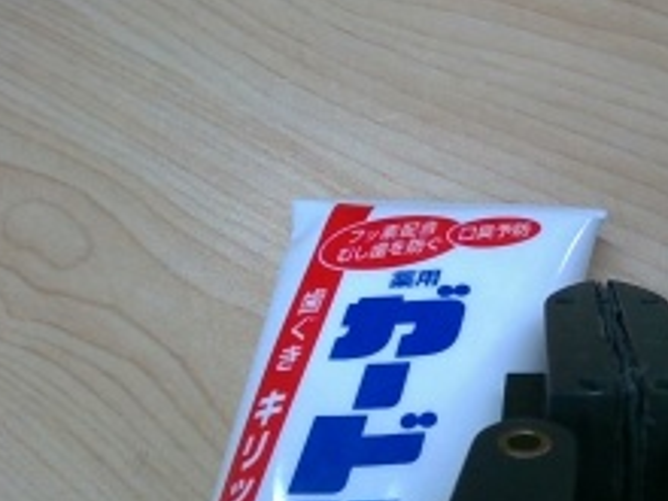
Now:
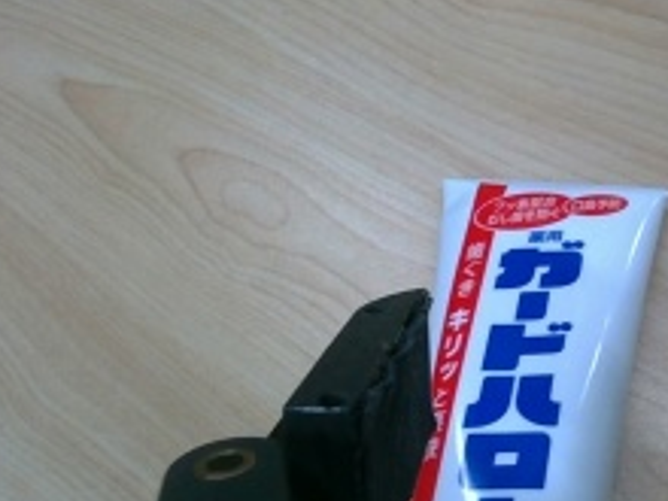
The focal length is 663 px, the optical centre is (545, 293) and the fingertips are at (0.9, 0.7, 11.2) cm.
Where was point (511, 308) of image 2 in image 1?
[350, 389]
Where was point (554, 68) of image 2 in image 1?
[462, 55]
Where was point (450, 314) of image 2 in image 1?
[260, 398]
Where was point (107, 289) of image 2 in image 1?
out of view
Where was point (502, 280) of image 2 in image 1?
[343, 346]
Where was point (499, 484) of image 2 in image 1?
out of view
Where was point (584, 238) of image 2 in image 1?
[471, 280]
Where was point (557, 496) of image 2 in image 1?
out of view
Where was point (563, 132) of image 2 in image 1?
[467, 135]
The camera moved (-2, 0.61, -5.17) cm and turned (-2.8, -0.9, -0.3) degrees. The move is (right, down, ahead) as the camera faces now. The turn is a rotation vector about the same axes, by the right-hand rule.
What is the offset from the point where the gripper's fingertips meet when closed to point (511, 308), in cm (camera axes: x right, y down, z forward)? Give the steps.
Match in image 1: (350, 389)
Lens distortion: small
Without the rotation = (350, 389) rotated by (2.8, 0.9, 0.3) degrees = (362, 355)
Shift in x = 362 - 511 = -149 px
Pixels from centre = 362 - 545 = -183 px
Depth = (focal length · move right - pixels from centre · move ahead) / shift = (663 · (-2) - (-183) · (-5.17)) / (-149) = (-1326 - 946.11) / (-149) = -2272.11 / (-149) = 15.2 cm
Right of the camera = (x - centre x) · depth / focal length = (511 - 545) · 15.2 / 663 = -0.8 cm
Down from the camera = (y - centre y) · depth / focal length = (308 - 293) · 15.2 / 663 = 0.3 cm
From the fingertips = (right, down, depth) - fingertips = (-0.8, 0.3, 15.2) - (0.9, 0.7, 11.2) = (-1.7, -0.4, 4.0) cm
Between the fingers? no
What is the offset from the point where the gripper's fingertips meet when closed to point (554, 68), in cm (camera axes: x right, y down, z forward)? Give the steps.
Match in image 1: (462, 55)
Lens distortion: small
Without the rotation = (462, 55) rotated by (2.8, 0.9, 0.3) degrees = (472, 18)
Shift in x = 472 - 554 = -82 px
Pixels from centre = 472 - 545 = -73 px
Depth = (focal length · move right - pixels from centre · move ahead) / shift = (663 · (-2) - (-73) · (-5.17)) / (-82) = (-1326 - 377.41) / (-82) = -1703.41 / (-82) = 20.8 cm
Right of the camera = (x - centre x) · depth / focal length = (554 - 545) · 20.8 / 663 = 0.3 cm
Down from the camera = (y - centre y) · depth / focal length = (68 - 293) · 20.8 / 663 = -7.1 cm
From the fingertips = (right, down, depth) - fingertips = (0.3, -7.1, 20.8) - (0.9, 0.7, 11.2) = (-0.6, -7.8, 9.6) cm
Between the fingers? no
